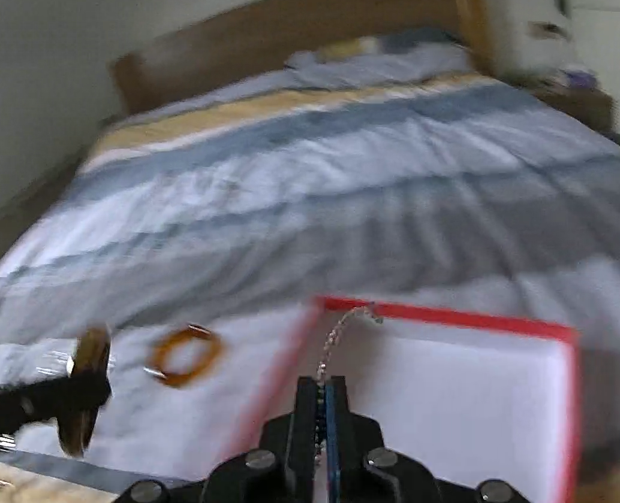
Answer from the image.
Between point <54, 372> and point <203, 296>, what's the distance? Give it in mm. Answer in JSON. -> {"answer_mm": 229}
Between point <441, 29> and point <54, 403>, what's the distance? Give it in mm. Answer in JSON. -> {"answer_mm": 1780}
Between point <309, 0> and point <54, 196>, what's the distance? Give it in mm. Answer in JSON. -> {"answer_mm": 1659}
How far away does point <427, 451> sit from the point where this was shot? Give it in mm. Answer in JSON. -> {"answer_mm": 208}
